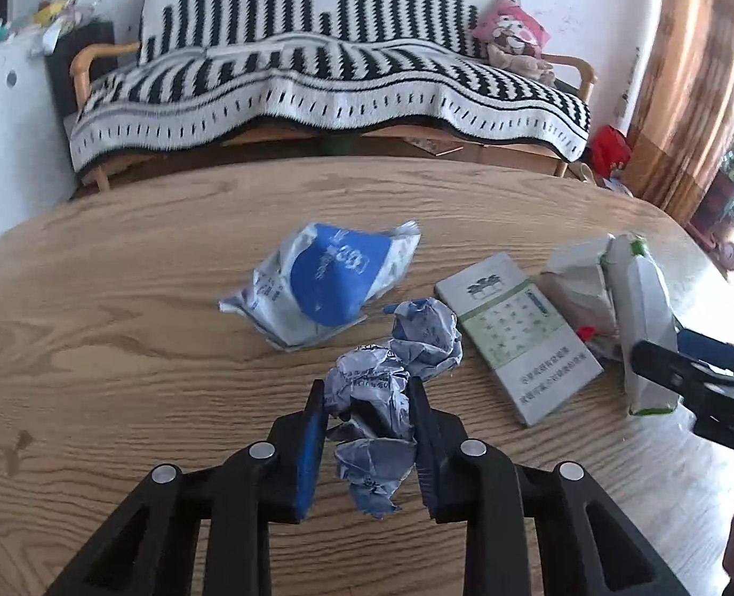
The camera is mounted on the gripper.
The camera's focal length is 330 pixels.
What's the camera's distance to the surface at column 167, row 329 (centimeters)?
17.0 cm from the camera.

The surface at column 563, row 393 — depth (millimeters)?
Around 143 mm.

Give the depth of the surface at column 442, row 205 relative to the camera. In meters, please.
Somewhere near 0.277 m.

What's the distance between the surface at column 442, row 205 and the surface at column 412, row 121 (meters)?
That's roughly 0.621 m.

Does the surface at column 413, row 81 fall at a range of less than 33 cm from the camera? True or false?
False

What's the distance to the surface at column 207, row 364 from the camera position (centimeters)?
That's 15.9 cm.

